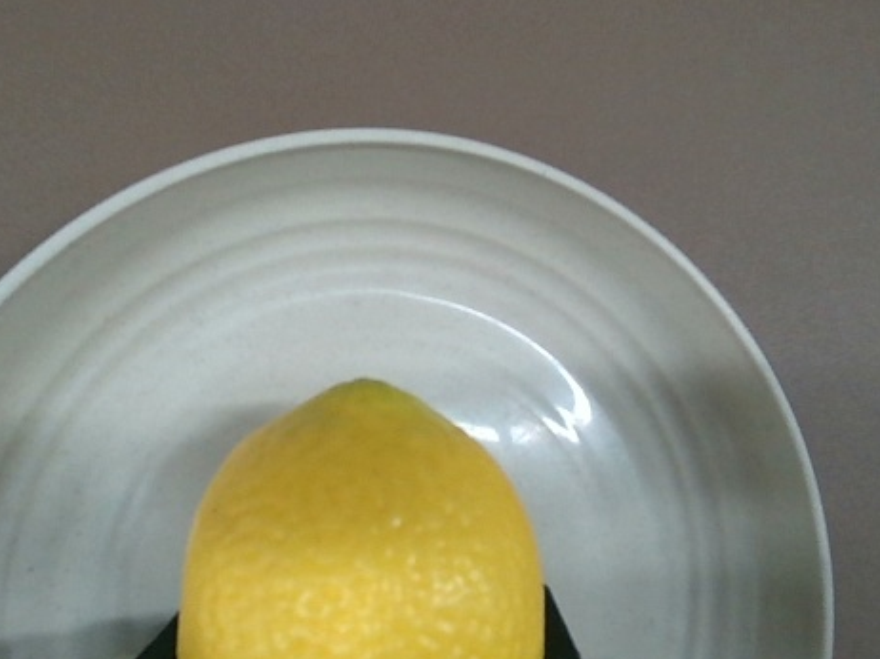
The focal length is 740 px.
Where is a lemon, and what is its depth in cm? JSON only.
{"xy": [362, 612], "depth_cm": 10.5}
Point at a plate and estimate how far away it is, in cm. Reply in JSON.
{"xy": [277, 269], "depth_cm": 15.8}
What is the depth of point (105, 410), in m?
0.147
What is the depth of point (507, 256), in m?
0.169
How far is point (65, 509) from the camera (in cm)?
14.5
